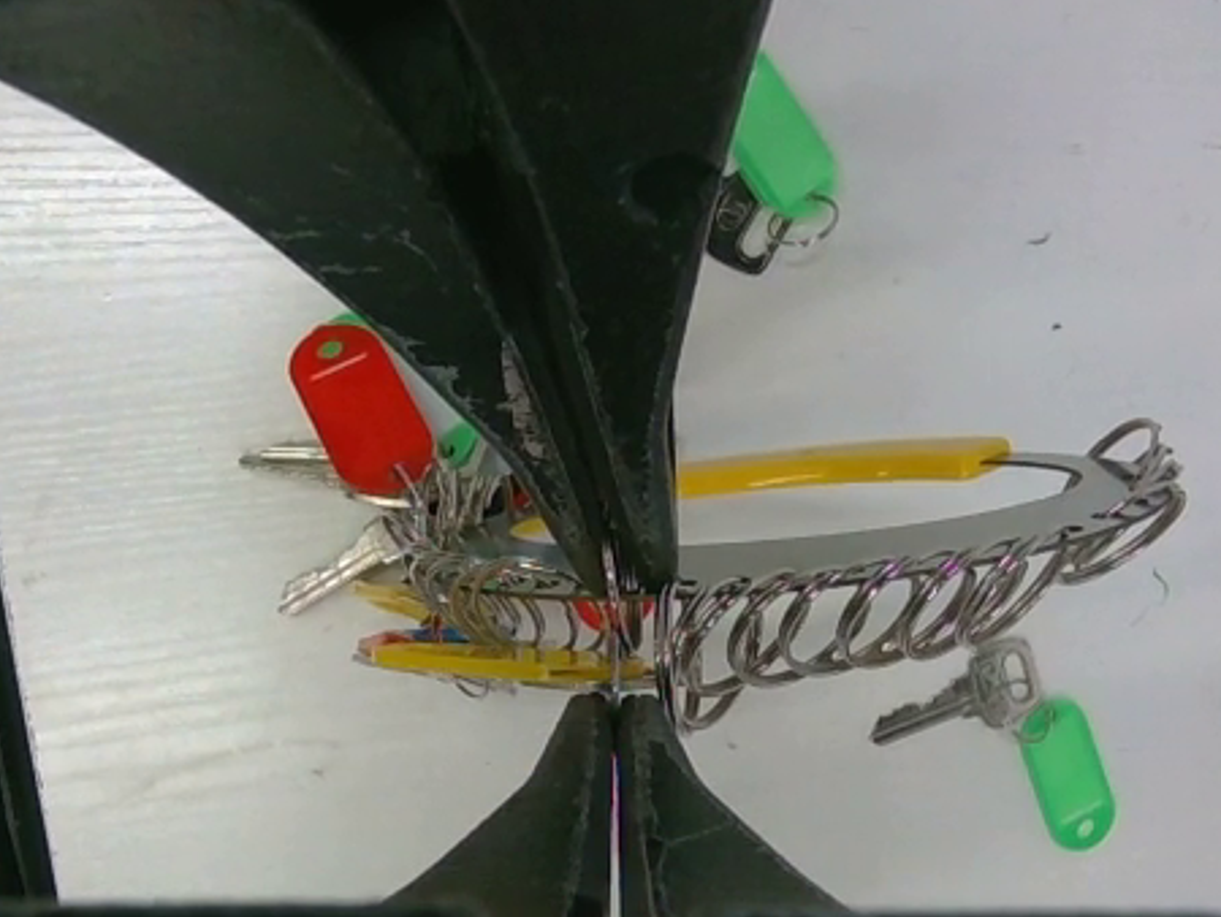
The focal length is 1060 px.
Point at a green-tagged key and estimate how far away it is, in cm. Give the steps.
Pixel: (1056, 742)
Edges: (1032, 785), (1099, 763)
Size in the image = sqrt((1099 - 1032)^2 + (785 - 763)^2) = 71 px
Real size ≈ 2.1 cm
Depth = focal length * real size / size in the image = 1060 * 2.1 / 71 = 31.4 cm
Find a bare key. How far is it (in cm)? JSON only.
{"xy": [375, 549], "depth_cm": 25.5}
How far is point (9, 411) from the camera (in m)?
0.237
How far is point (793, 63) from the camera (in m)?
0.263
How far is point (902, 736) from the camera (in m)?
0.295
